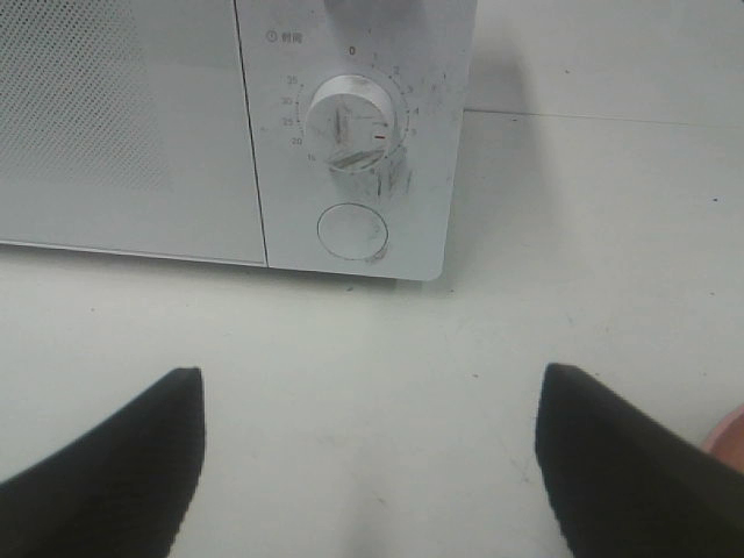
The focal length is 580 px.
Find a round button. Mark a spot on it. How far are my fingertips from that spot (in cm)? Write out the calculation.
Where the fingertips would meet: pixel (372, 407), depth ≈ 12.0 cm
Round button: pixel (352, 231), depth ≈ 29.1 cm
Ahead = object depth - fingertip depth = 29.1 - 12.0 = 17.1 cm
Right of the fingertips ≈ -1.0 cm
Down from the fingertips ≈ -4.3 cm
Straight-line distance = √(ahead² + right² + down²) = √(17.1² + (-1.0)² + (-4.3)²) = 17.7 cm
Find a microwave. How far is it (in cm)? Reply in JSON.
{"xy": [280, 134], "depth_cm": 26.3}
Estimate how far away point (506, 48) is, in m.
0.64
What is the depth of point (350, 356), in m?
0.29
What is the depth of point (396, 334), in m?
0.30
